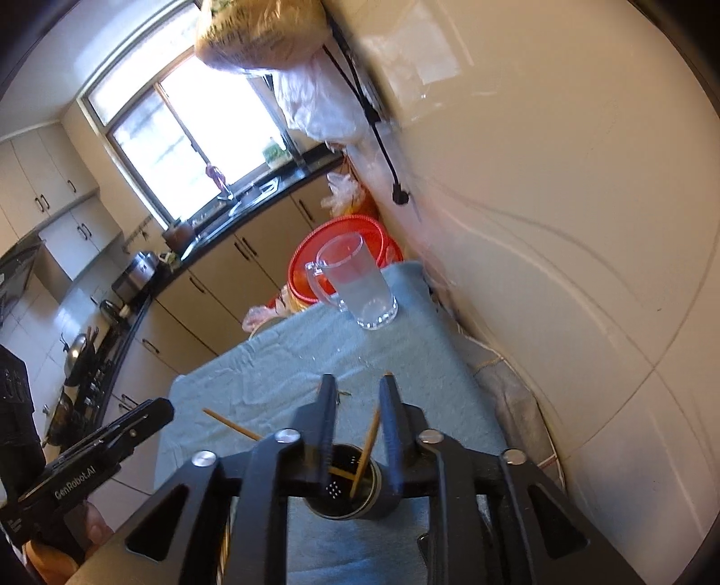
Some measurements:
> Camera distance of the surface at (206, 343)?
[1] 127.0 in
[2] 69.3 in
[2]
> What's the depth of the metal cup located at (345, 488) in this frame?
[1] 41.3 in
[2] 4.9 in
[3] 20.3 in
[4] 10.0 in
[4]
> How far away does the surface at (299, 188) sit from the point where this was shot?
[1] 101.7 in
[2] 50.4 in
[2]
> distance from camera to the blue cloth located at (278, 360)?
[1] 37.6 in
[2] 67.0 in
[3] 21.1 in
[3]
> Find the distance between the metal cup located at (345, 488) and the blue cloth located at (278, 360).
[1] 12.9 in
[2] 24.6 in
[1]
> Depth ordering question: the surface at (310, 209) in front of the surface at (527, 250) relative to the camera?
[1] Yes
[2] No
[2]
